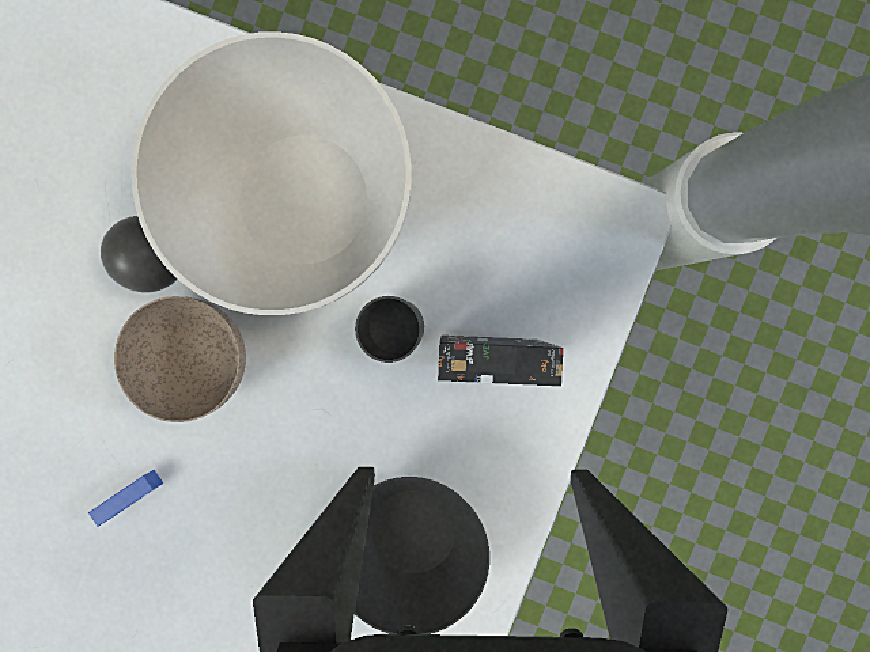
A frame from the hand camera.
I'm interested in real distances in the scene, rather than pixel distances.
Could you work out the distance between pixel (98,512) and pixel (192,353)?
14.1 cm

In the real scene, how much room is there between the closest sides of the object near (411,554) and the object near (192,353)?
11.6 cm

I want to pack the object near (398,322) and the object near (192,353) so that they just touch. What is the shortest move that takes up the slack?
8.8 cm

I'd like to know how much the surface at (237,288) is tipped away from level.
70°

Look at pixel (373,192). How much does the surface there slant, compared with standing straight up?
41°

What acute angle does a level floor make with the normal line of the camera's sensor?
88°

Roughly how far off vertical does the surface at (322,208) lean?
90°

